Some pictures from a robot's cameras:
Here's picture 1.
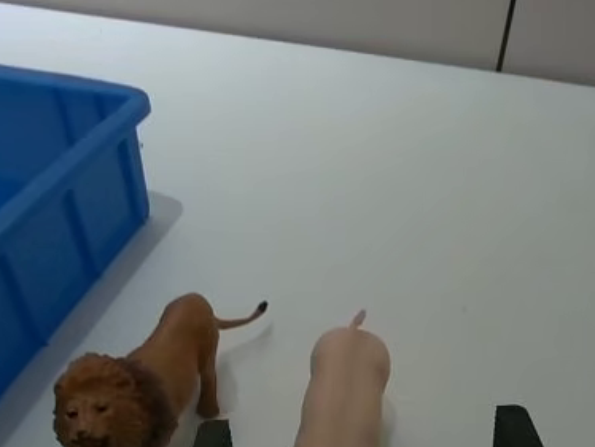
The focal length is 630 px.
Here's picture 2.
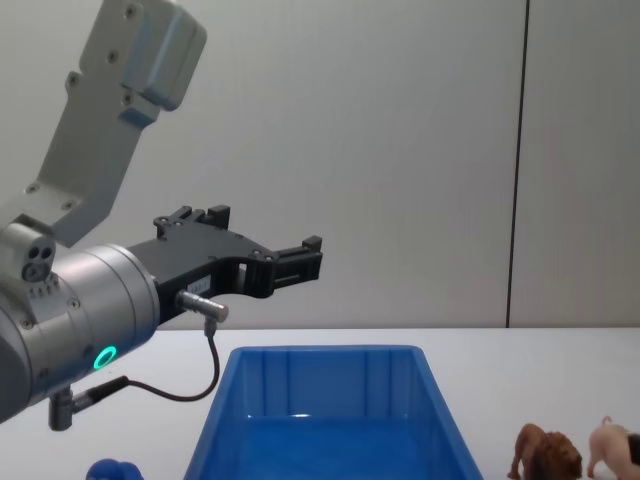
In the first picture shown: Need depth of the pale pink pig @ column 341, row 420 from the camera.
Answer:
20.4 cm
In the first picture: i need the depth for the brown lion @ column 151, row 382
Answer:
19.7 cm
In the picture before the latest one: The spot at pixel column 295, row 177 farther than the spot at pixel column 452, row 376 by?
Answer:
12.5 cm
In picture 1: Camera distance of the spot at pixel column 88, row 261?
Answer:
30.8 cm
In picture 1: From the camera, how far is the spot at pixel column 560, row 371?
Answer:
27.4 cm
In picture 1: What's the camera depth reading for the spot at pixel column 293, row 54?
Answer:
54.0 cm
